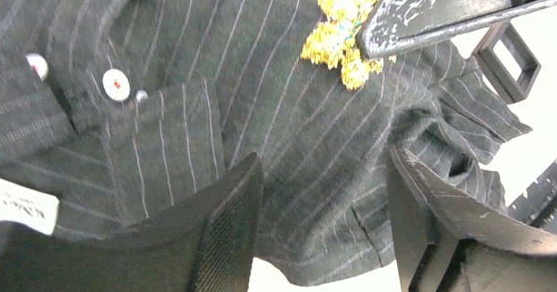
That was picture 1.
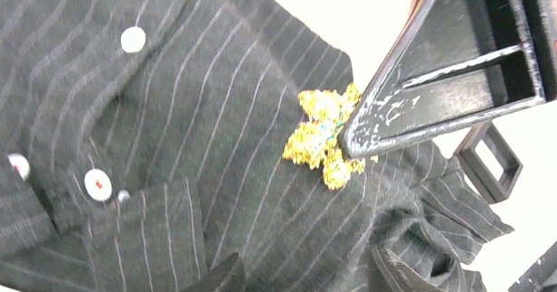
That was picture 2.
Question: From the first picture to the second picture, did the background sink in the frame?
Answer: yes

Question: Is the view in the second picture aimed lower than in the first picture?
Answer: no

